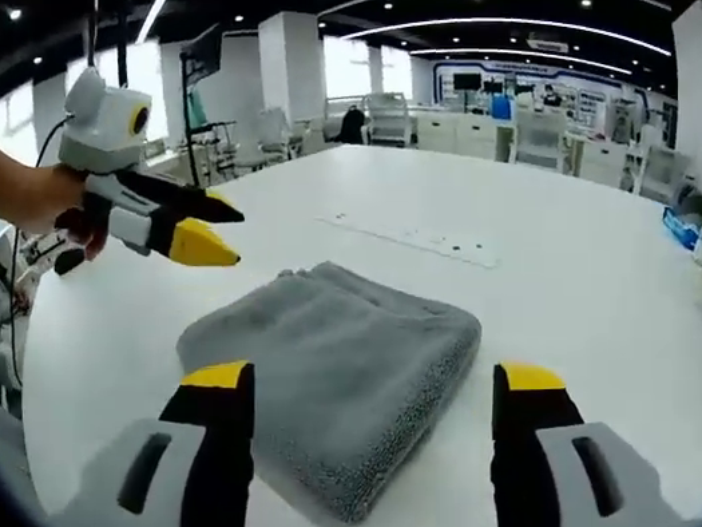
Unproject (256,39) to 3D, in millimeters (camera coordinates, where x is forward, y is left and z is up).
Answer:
(3773, 1830, 4058)

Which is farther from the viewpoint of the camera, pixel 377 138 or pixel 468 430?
pixel 377 138

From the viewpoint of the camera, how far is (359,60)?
501.4 cm

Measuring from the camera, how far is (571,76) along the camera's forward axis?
3.846 m

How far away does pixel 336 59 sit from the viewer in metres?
4.651

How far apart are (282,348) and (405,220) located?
310mm

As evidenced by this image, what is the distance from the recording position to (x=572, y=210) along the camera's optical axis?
1.406 feet

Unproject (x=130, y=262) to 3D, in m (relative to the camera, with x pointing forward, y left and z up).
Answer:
(0.390, 0.392, -0.008)

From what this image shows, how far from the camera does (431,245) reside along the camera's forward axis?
0.365m

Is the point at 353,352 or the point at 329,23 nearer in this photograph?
the point at 353,352

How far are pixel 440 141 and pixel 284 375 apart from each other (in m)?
2.708

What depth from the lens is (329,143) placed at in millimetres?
2742

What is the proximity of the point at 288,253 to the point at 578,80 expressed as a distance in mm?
7436

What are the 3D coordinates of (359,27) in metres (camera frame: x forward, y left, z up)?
(4.310, -0.100, 4.816)

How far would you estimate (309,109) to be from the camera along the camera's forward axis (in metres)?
4.091

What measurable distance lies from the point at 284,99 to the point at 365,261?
14.518ft

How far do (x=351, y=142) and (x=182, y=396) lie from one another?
2.812 meters

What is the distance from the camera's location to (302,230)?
435mm

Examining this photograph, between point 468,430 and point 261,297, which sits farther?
point 261,297

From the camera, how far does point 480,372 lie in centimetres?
19.5

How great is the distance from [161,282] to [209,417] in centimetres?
34.6

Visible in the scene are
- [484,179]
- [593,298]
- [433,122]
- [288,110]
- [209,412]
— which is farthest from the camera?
[288,110]

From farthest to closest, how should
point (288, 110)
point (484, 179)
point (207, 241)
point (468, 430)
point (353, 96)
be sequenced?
point (288, 110) > point (353, 96) > point (484, 179) > point (468, 430) > point (207, 241)
